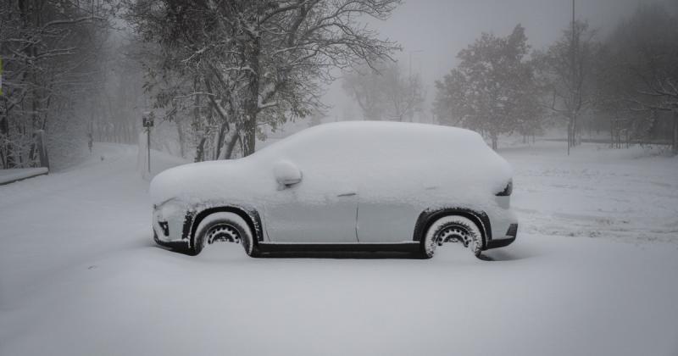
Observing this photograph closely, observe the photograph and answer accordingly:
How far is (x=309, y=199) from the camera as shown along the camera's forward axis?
14.9 feet

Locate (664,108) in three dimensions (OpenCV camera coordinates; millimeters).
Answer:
(19687, -4173, 23578)

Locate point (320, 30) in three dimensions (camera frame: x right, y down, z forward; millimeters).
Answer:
(-609, -4941, 13039)

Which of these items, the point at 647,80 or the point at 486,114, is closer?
the point at 647,80

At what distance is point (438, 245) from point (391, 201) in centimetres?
79

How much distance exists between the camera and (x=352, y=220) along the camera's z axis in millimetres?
4562

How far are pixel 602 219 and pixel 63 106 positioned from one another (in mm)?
30145

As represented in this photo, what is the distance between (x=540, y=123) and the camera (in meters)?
41.2

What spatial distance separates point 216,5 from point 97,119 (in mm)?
61517

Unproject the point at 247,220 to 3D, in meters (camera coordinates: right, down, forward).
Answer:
(-1.09, 0.51, 4.64)

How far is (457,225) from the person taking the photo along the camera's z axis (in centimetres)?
464

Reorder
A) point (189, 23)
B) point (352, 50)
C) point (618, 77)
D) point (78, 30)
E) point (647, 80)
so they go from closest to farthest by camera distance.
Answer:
point (189, 23)
point (352, 50)
point (78, 30)
point (647, 80)
point (618, 77)

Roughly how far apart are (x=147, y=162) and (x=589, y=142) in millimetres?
41656

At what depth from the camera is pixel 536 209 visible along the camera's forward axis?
30.0 ft

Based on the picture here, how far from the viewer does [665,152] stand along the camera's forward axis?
2458 centimetres

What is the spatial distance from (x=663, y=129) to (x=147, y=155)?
1724 inches

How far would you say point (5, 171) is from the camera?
48.1 feet

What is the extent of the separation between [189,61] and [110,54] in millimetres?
26670

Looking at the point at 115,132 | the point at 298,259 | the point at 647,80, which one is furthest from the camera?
the point at 115,132

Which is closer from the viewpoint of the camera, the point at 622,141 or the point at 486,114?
the point at 622,141

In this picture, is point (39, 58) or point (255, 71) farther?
point (39, 58)

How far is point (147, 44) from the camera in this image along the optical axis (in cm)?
1978

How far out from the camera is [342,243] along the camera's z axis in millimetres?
4617
